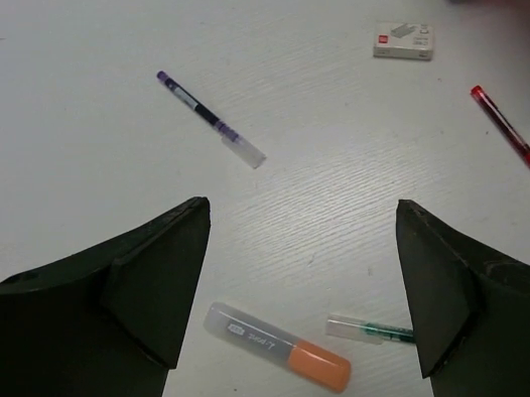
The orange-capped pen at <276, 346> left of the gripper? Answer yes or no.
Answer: Yes
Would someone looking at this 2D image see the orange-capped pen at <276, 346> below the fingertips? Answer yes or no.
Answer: Yes
